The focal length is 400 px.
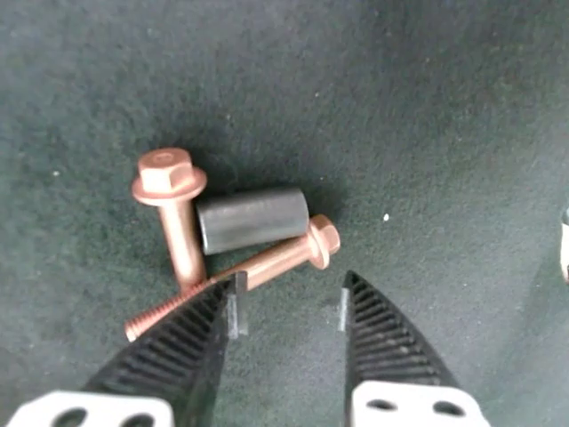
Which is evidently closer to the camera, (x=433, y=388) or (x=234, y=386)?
(x=433, y=388)

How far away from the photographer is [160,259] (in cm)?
14.8

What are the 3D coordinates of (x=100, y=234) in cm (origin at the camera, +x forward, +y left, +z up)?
(13.9, 6.0, -1.0)

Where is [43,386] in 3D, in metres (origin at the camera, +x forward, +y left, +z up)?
(0.158, 0.091, -0.070)

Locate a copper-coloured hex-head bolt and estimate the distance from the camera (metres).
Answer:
(180, 233), 0.133 metres

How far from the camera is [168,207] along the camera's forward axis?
12.7 centimetres

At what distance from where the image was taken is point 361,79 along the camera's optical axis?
141 millimetres

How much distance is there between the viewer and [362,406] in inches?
2.89

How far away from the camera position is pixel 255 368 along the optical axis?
0.603 ft

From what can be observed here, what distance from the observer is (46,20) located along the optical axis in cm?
10.9

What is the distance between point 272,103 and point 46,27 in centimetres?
6.8

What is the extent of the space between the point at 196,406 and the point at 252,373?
106 mm

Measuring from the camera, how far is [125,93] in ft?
0.401

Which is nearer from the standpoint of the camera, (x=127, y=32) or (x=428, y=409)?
(x=428, y=409)

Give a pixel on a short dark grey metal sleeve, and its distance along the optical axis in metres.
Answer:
(251, 218), 0.137 metres

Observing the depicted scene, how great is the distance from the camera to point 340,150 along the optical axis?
0.151 meters

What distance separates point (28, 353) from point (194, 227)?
0.082m

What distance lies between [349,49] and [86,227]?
10.7 cm

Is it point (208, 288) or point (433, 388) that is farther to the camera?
point (208, 288)
